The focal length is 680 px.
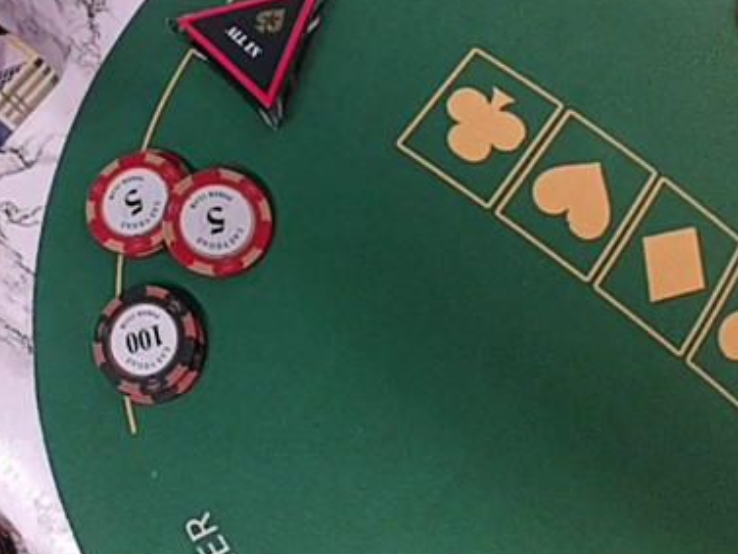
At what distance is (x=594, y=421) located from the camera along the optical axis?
0.227 metres

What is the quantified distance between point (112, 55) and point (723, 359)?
278mm

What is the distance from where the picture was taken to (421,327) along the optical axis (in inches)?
9.33

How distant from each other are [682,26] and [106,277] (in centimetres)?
26.5

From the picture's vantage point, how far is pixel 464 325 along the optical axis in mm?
236

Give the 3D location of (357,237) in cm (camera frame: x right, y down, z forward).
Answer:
(-0.4, -1.4, 24.5)

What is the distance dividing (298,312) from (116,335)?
0.067m

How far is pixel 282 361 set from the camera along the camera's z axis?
0.771 feet

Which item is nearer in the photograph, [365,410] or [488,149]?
[365,410]

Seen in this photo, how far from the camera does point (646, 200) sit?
246mm

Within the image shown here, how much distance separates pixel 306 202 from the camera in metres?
0.249

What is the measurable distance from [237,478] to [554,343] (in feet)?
0.399

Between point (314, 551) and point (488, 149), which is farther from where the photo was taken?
point (488, 149)

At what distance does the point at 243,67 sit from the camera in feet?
0.828

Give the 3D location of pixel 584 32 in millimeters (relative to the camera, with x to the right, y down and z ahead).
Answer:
(93, -103, 264)

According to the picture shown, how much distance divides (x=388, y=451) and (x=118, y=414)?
0.325ft

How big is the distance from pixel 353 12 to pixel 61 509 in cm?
23.1

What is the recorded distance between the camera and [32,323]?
24.3cm

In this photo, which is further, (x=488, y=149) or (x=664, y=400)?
(x=488, y=149)

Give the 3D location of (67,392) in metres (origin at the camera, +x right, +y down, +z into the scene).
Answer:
(-0.113, 0.044, 0.234)

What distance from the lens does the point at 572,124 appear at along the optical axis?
254 millimetres
